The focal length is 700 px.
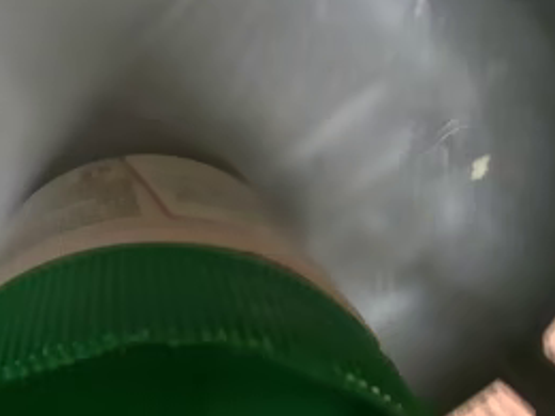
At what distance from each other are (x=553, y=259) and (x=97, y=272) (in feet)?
0.356

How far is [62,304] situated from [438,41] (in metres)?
0.100

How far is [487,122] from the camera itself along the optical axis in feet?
0.495

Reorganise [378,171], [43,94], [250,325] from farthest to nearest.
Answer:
1. [378,171]
2. [43,94]
3. [250,325]

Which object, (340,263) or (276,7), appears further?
(340,263)

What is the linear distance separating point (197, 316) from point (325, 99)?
87 millimetres

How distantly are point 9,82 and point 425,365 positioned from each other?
0.353 ft

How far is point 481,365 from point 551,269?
24 mm

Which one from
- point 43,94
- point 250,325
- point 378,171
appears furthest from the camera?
point 378,171

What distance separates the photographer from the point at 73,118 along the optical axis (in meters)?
0.135

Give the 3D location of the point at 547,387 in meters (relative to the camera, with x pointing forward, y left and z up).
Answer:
(0.143, -0.050, -0.034)

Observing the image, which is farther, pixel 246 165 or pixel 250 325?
pixel 246 165

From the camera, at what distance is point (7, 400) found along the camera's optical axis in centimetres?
5.9

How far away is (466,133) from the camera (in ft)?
0.499

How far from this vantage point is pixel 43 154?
13.5 cm

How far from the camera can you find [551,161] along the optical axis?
0.150 meters

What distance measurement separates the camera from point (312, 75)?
143 mm

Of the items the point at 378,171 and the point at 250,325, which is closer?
the point at 250,325

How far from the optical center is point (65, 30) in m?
0.129

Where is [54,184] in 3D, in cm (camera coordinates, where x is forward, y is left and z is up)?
(13.3, 4.4, 0.5)

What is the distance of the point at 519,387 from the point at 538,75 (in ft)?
0.197

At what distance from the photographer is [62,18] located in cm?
12.8

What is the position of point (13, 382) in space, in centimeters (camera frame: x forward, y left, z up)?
(5.9, 2.4, -1.6)
